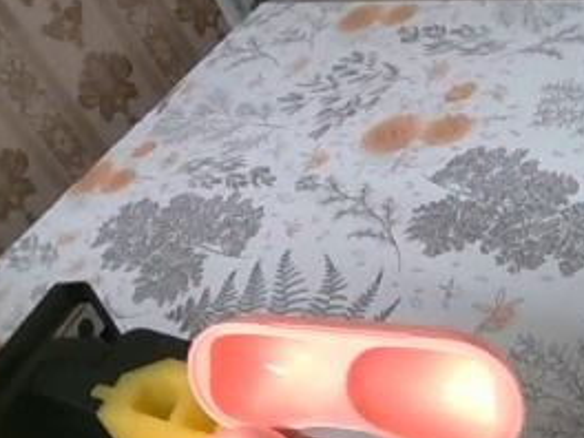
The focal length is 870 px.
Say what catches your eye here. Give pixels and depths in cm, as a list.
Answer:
- lid (357, 394): 15.0 cm

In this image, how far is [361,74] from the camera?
26.20 inches

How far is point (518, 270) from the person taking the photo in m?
0.451

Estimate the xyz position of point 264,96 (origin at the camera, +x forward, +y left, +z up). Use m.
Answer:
(0.705, 0.023, 0.100)

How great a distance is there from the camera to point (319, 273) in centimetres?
51.7

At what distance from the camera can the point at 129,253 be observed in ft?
2.035

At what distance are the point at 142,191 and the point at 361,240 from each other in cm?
22.5

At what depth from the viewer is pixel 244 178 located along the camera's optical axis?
24.70 inches

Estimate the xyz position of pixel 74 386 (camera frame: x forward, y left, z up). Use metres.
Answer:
(0.187, 0.048, -0.036)

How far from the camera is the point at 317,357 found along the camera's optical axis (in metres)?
0.153

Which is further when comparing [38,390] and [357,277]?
[357,277]

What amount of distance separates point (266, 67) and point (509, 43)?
0.716 feet

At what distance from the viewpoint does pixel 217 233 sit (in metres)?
0.591

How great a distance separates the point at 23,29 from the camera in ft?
2.488

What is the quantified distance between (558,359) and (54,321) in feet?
0.859

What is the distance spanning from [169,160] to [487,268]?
31.7 centimetres

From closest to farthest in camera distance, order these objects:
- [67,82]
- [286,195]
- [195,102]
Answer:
1. [286,195]
2. [195,102]
3. [67,82]

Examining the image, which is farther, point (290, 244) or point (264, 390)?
point (290, 244)
